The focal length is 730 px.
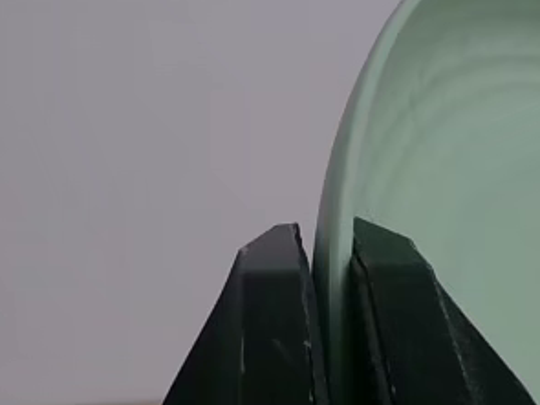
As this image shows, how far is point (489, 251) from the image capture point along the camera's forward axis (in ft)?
0.454

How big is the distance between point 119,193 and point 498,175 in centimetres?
38.7

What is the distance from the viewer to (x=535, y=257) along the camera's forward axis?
0.473 feet

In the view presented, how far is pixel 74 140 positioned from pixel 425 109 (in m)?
0.389

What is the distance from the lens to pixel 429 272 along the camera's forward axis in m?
0.079

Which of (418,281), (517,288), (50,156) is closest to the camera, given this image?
(418,281)

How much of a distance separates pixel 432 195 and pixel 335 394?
6.5 centimetres

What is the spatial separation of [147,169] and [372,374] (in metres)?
0.446

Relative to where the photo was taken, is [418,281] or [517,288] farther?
[517,288]

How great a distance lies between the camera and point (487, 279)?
0.135m

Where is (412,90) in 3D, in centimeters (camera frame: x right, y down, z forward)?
(2.6, -2.1, 13.4)

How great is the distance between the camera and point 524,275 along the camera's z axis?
14.1 centimetres

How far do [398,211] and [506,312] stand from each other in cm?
3.0

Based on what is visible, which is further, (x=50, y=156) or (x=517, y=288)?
(x=50, y=156)

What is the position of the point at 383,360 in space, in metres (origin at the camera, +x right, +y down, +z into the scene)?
(0.011, 0.015, 0.069)

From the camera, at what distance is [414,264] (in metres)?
0.079

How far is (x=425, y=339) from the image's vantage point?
0.071 m

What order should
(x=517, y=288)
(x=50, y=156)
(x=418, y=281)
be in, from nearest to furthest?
(x=418, y=281) < (x=517, y=288) < (x=50, y=156)

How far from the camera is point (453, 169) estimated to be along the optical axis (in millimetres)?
141

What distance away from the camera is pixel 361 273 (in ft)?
0.259

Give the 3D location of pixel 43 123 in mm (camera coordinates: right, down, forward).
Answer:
(-154, -54, 483)
